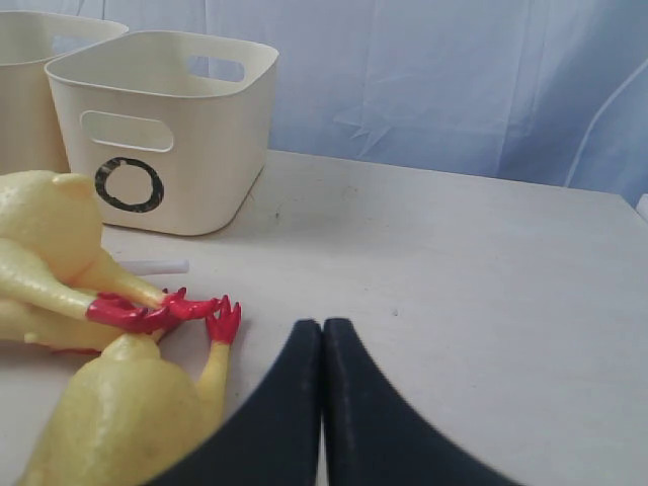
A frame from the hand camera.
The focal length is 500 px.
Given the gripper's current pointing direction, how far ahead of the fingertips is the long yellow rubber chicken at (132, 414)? around 85 mm
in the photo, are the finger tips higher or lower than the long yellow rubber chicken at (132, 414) higher
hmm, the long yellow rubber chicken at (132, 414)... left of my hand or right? left
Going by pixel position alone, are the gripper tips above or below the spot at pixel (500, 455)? above
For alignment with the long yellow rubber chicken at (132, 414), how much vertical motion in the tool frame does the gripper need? down 91 mm
